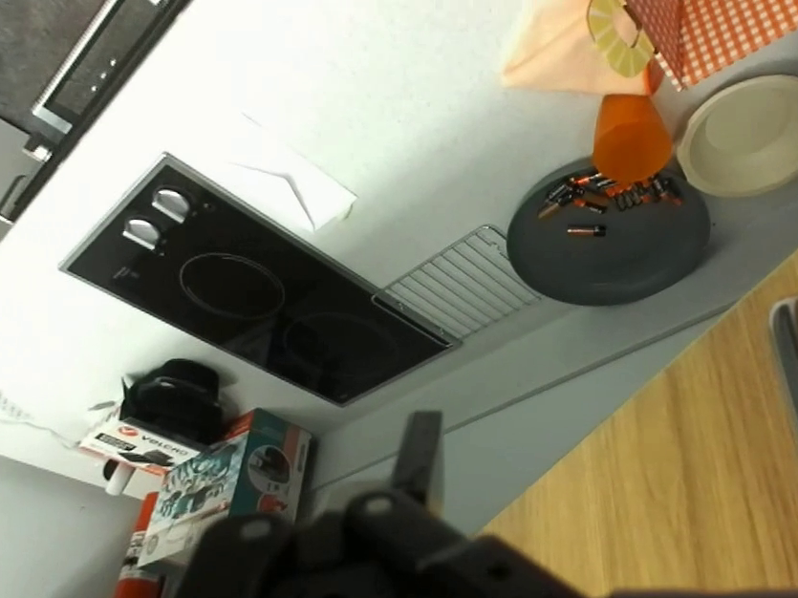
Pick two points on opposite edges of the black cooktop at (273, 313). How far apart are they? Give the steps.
Actual size ≈ 48.9 cm
Edges: (115, 211), (381, 383)
Apparent size = √((381 − 115)² + (383 − 211)²) = 317 px
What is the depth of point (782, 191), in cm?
84.3
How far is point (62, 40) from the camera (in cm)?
172.2
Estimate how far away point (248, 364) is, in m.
1.178
